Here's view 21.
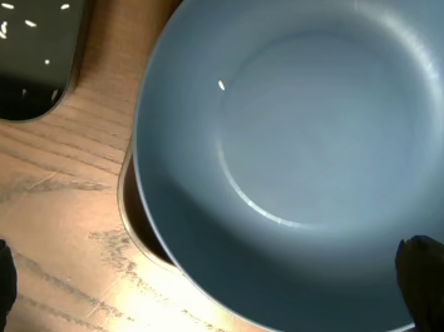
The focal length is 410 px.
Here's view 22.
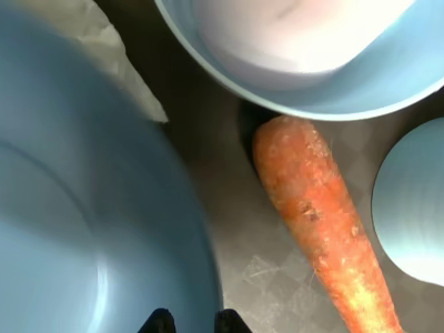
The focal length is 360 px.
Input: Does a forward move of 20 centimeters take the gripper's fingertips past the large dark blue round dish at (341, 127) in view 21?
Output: yes
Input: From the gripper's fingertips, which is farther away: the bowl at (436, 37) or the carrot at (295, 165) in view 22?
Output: the bowl
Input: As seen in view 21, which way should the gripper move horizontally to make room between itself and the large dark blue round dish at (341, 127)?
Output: left
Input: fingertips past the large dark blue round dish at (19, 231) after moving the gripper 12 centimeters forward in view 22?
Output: yes
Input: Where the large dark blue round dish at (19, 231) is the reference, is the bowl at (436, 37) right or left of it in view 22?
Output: right
